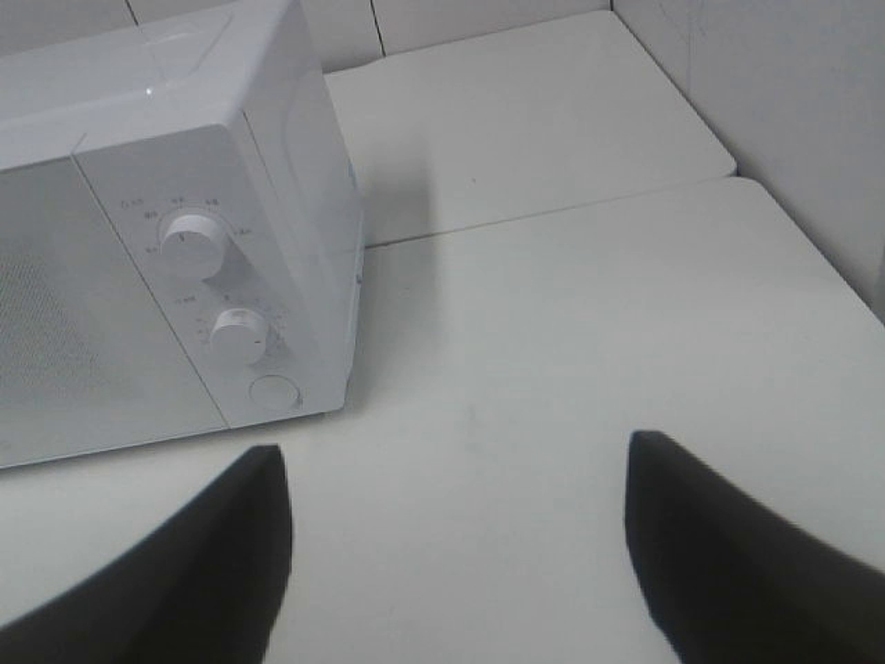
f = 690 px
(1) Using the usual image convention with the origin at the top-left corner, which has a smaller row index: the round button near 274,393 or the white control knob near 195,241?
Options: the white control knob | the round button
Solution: the white control knob
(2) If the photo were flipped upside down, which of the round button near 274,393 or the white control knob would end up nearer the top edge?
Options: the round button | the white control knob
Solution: the round button
